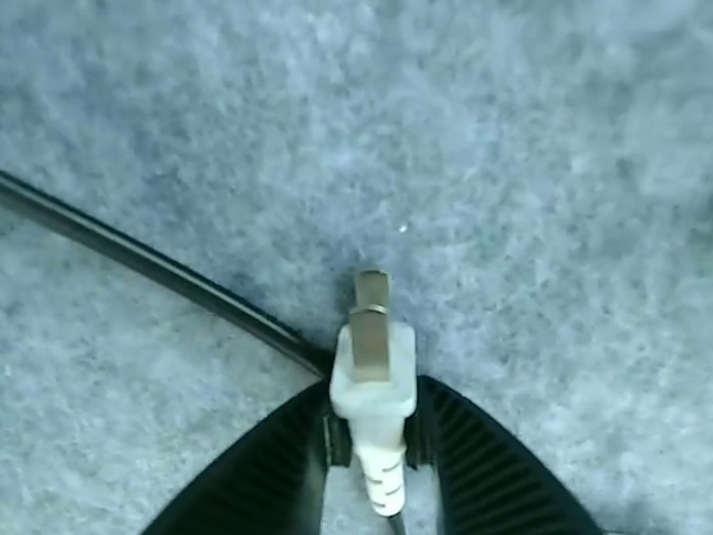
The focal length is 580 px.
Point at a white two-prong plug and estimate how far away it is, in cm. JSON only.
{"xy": [371, 363], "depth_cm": 10.8}
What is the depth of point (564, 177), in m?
0.112
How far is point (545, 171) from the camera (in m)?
0.111
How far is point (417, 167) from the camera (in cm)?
11.3
